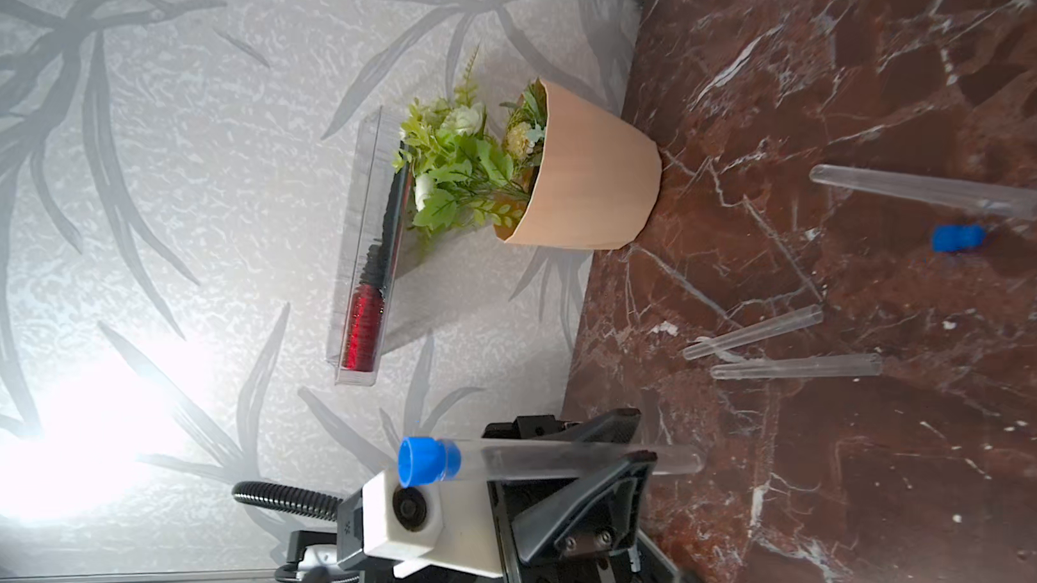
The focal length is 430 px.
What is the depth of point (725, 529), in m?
0.426
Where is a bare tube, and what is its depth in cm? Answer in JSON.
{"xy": [803, 317], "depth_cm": 36.6}
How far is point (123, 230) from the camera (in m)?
0.594
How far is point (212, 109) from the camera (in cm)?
59.6
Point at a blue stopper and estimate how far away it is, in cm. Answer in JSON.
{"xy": [953, 237], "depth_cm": 27.6}
